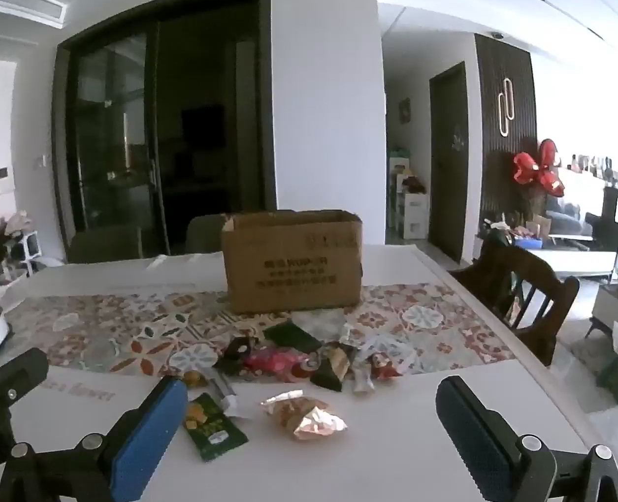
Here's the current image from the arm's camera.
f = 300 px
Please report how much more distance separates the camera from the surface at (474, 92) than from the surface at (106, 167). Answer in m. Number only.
0.57
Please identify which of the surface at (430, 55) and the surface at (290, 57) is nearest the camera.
surface at (290, 57)
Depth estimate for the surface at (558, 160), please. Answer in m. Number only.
2.13
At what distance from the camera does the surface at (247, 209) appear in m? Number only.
1.82
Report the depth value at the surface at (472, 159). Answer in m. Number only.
2.47
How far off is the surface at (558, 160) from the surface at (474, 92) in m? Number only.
1.06
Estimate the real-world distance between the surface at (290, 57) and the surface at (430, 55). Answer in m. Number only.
2.36
